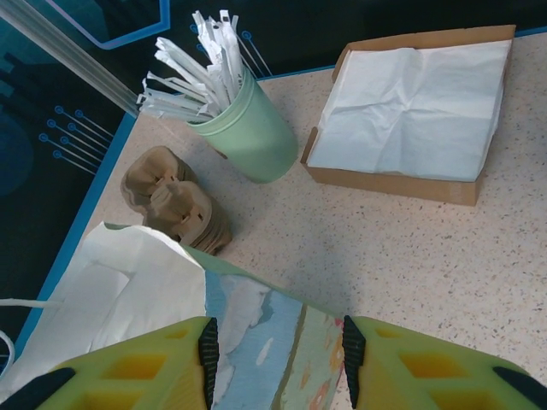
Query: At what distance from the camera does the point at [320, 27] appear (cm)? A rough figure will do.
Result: Depth: 53 cm.
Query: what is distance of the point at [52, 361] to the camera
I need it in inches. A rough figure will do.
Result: About 9 in.
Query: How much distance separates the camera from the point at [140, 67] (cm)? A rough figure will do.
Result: 75 cm or so.
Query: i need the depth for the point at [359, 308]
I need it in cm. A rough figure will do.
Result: Its depth is about 39 cm.
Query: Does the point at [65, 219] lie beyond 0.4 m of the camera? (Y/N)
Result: Y
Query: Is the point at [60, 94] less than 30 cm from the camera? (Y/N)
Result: N
